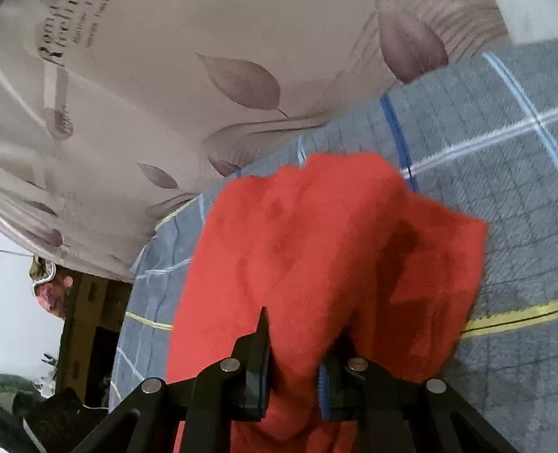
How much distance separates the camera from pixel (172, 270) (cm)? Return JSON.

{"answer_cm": 44}

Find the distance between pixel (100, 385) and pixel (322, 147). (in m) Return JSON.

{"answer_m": 1.39}

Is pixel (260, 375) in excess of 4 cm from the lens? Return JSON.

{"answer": true}

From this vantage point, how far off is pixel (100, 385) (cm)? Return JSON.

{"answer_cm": 86}

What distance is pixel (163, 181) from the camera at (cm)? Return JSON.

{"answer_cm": 44}

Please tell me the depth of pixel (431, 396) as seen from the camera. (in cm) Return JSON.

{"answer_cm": 6}

